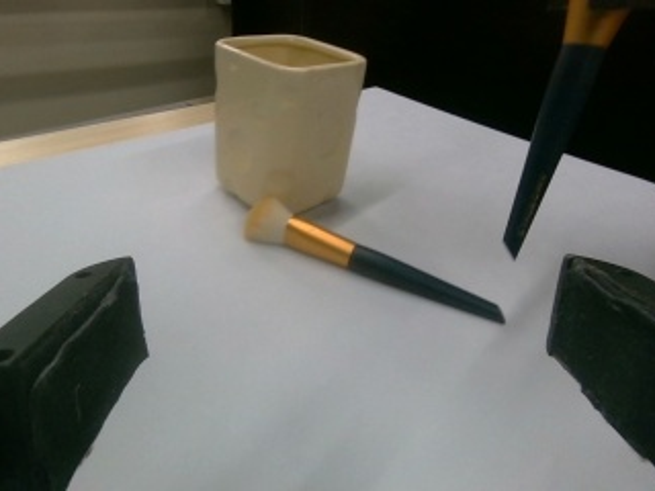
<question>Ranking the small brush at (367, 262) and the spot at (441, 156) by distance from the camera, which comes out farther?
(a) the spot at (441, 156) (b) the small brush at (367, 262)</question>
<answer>a</answer>
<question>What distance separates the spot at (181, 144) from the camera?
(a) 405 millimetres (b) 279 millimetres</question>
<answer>a</answer>
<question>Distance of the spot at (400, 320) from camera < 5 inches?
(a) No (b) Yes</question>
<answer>a</answer>
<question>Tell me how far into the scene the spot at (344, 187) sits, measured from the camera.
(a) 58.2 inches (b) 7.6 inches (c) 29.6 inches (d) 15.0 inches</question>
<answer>d</answer>
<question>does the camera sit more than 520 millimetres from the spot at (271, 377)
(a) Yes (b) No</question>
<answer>b</answer>
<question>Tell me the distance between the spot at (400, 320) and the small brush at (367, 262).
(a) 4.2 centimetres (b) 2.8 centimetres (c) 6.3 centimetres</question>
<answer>a</answer>
